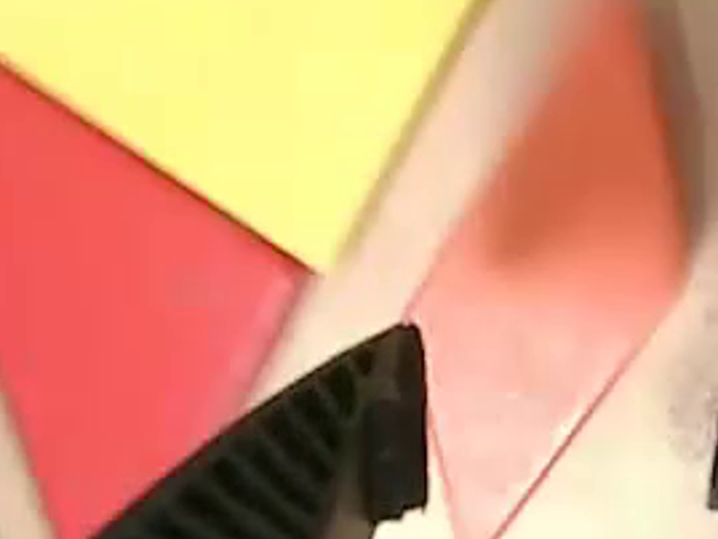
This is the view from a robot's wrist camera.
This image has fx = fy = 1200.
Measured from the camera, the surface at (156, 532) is ten centimetres away.
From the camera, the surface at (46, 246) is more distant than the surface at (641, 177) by three centimetres.
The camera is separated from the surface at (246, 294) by sixteen centimetres.
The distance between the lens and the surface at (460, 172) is fifteen centimetres.
